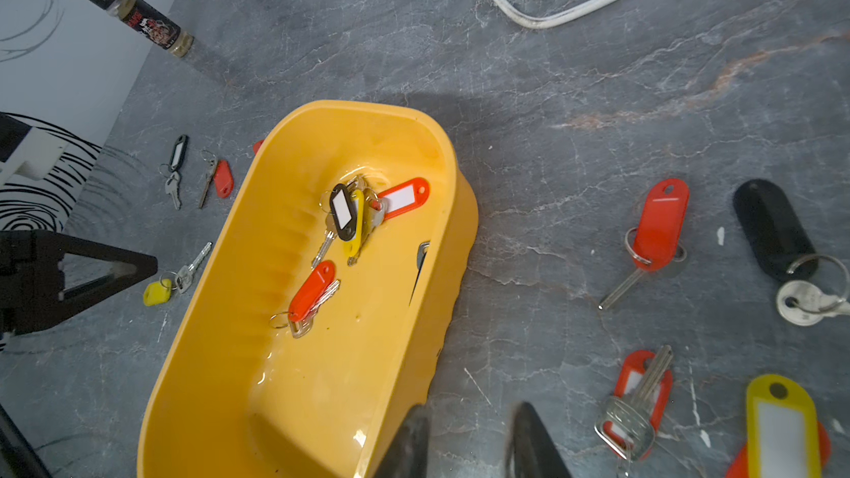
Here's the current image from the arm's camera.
1. up or down in the picture so the gripper points at the yellow tag at (781, 412)
(a) up
(b) down
(b)
2. How deep is the yellow tag at (781, 412) relative to the fingertips, in the gripper's pointing direction?
(a) 3.3 cm
(b) 6.3 cm
(c) 0.9 cm
(d) 1.7 cm
(a)
3. Could you tell me the side and height adjustment to line the gripper up with the black-tagged key at (773, 231)?
(a) right 14.4 cm, then up 0.8 cm
(b) left 14.4 cm, then up 0.8 cm
(a)
4. Which way is the yellow tag at (781, 412) from the fingertips, left or right, and how far?
(a) left 13.0 cm
(b) right 13.0 cm
(b)
5. gripper pushed 4.8 cm where it points... still short of the black-tagged key at (773, 231)?
(a) No
(b) Yes
(b)
